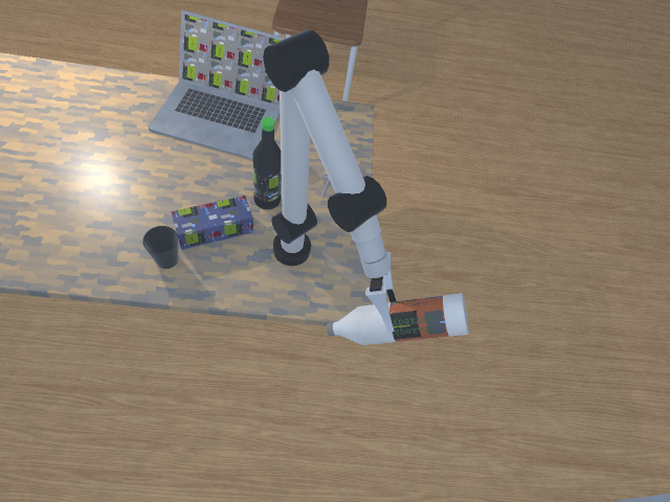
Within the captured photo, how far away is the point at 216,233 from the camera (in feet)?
4.152

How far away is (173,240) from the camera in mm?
1220

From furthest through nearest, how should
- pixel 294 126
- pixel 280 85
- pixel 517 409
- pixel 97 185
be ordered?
pixel 517 409 → pixel 97 185 → pixel 294 126 → pixel 280 85

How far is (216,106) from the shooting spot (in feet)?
5.063

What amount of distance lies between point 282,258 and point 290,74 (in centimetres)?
57.1

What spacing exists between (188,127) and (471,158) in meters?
1.667

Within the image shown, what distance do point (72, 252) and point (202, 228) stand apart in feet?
1.105

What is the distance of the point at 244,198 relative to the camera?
1.294 meters

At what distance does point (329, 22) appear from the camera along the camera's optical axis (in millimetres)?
2348

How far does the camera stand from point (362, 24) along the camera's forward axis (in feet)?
7.789

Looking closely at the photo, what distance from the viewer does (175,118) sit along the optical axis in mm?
1494

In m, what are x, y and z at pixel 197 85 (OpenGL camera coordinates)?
(-0.453, 0.546, -1.581)

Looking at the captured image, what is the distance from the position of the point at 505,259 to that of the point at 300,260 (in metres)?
1.373

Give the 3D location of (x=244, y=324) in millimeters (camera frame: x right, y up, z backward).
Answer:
(-371, -302, -1967)

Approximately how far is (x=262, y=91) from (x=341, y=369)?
3.575ft

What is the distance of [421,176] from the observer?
99.12 inches

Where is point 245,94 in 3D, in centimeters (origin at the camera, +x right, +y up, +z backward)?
(-29.3, 51.2, -157.0)

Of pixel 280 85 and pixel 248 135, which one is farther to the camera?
pixel 248 135

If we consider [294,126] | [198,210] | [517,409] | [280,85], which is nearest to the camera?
[280,85]

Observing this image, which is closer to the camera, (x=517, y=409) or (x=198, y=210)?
(x=198, y=210)

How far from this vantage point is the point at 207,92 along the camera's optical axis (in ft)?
5.157

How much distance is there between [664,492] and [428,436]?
0.923m

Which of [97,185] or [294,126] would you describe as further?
[97,185]
